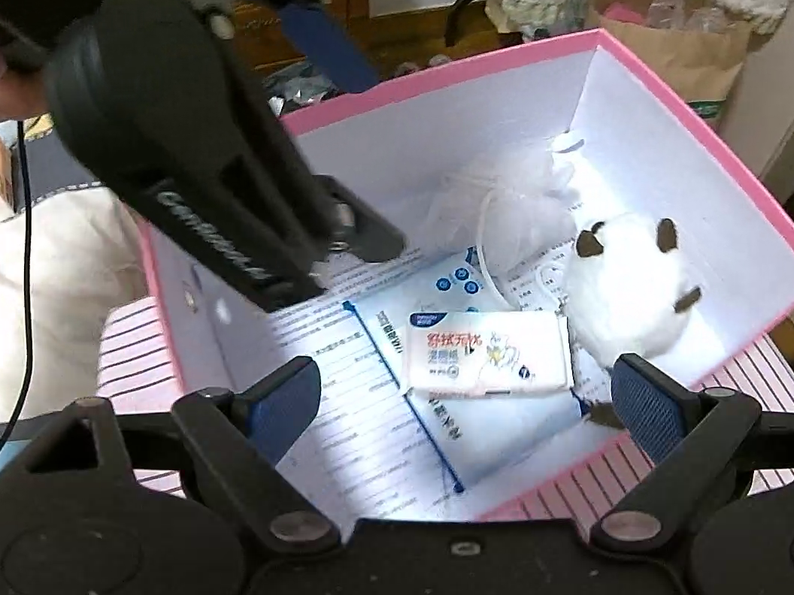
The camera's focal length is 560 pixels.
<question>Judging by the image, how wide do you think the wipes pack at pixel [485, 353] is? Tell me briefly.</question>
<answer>Close to 4.3 cm.</answer>
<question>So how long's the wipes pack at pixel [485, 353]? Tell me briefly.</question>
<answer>Best guess, 8.4 cm.</answer>
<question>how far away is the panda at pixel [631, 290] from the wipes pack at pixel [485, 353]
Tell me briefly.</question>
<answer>My estimate is 8.1 cm.</answer>
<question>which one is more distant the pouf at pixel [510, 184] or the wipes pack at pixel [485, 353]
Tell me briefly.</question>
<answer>My answer is the pouf.</answer>
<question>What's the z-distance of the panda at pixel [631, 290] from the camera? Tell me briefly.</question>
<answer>Close to 27.6 cm.</answer>
